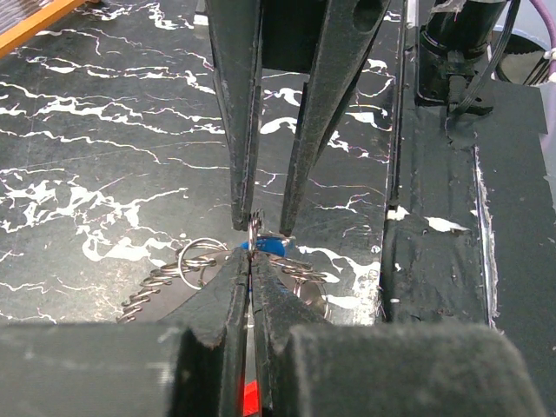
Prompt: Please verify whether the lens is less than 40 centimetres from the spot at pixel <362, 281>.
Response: yes

